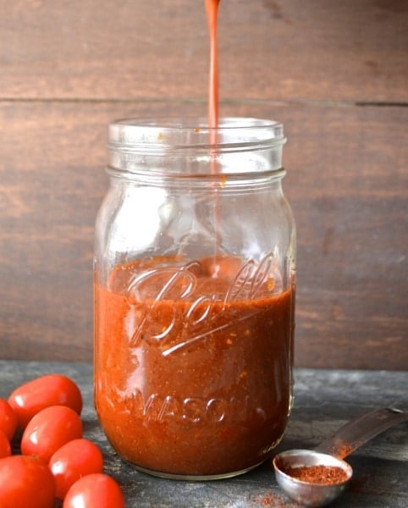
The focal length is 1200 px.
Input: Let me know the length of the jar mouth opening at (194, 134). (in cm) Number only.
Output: 6.6
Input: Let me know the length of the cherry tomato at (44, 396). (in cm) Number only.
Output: 2.9
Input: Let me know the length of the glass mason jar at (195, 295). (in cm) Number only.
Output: 13.6
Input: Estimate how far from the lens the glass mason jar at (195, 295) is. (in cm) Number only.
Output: 44.9
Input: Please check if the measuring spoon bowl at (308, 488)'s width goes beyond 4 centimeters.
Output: no
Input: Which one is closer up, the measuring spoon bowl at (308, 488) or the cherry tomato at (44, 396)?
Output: measuring spoon bowl
